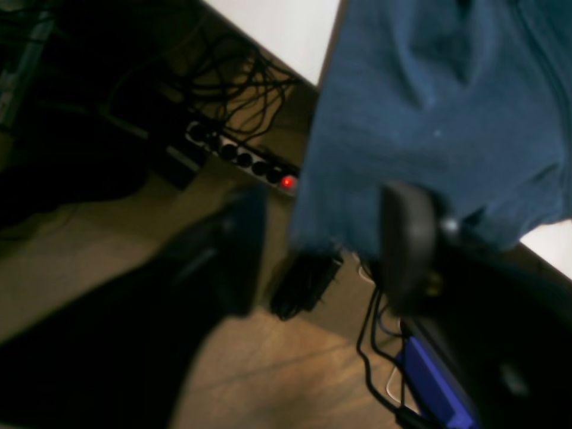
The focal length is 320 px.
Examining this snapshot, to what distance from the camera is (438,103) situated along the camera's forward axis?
16.3 cm

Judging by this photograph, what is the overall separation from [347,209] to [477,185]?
76mm

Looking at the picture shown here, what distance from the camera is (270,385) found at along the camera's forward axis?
114.0 centimetres

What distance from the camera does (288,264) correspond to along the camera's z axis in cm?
100.4

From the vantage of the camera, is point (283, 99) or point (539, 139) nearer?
point (539, 139)

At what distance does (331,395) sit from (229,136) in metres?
0.979

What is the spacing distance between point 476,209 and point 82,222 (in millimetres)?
997

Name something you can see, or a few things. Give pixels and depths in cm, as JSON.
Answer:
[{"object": "power strip", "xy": [245, 158], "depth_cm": 81.1}, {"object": "cloth", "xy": [448, 120], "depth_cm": 16.5}]

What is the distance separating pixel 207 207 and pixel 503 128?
0.847 m

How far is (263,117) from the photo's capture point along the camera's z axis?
835 millimetres

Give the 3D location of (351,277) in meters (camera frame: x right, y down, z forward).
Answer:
(0.214, 0.205, 1.038)

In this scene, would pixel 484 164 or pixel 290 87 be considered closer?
pixel 484 164

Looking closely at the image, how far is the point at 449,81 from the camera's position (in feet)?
0.524

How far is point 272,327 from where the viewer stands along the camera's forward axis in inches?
42.28

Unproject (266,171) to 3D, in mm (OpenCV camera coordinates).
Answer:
(-47, -107, 822)

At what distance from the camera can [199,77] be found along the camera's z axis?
807mm

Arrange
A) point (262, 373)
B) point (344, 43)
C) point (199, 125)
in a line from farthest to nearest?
1. point (262, 373)
2. point (199, 125)
3. point (344, 43)

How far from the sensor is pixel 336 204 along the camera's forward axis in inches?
6.91
